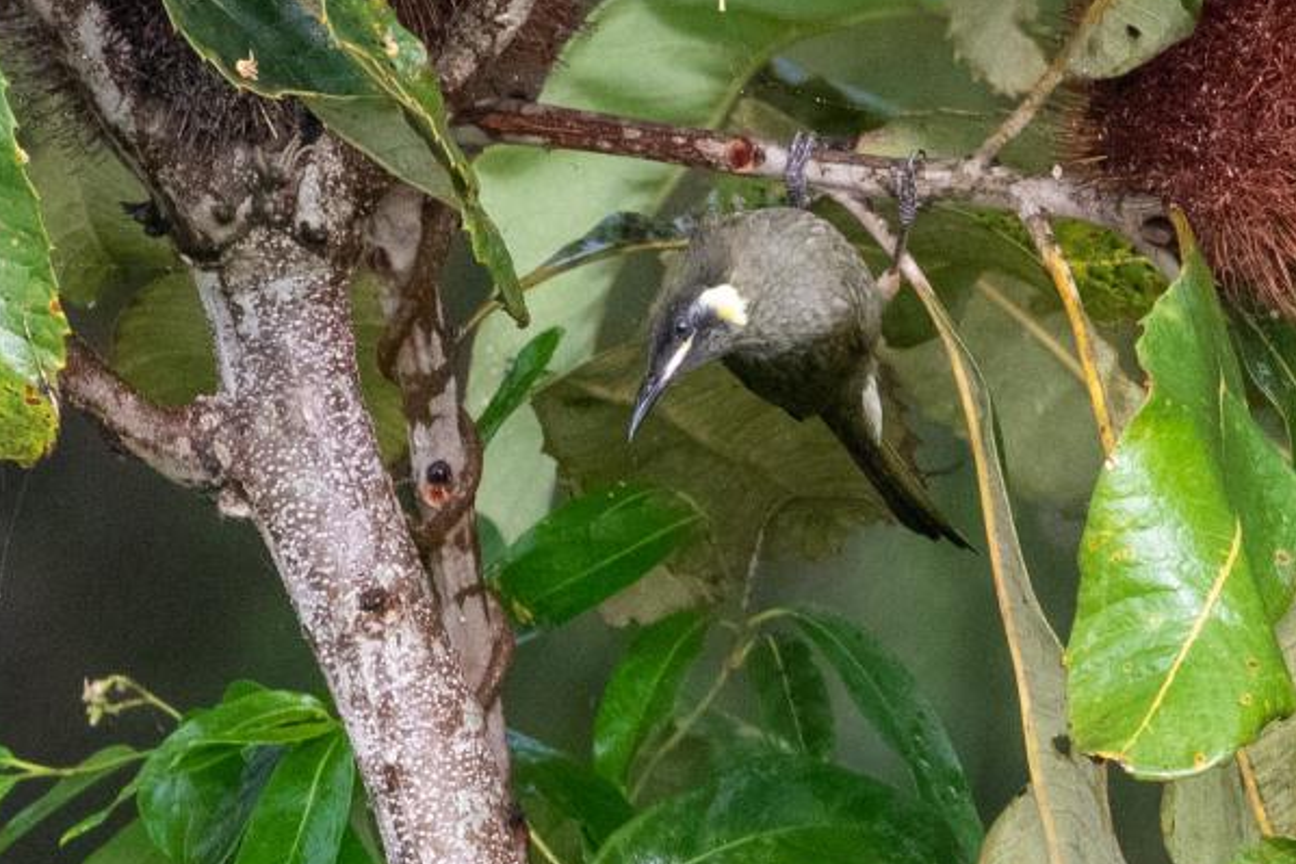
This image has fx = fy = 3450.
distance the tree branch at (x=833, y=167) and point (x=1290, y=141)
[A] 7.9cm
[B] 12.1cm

[B]

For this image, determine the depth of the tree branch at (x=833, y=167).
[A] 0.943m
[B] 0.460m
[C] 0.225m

[A]

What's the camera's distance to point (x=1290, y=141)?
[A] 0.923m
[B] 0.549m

[A]

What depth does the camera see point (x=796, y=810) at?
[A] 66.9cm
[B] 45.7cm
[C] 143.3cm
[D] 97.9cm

[D]

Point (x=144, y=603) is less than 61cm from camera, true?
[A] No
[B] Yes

[A]

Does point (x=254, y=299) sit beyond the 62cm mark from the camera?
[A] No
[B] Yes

[B]

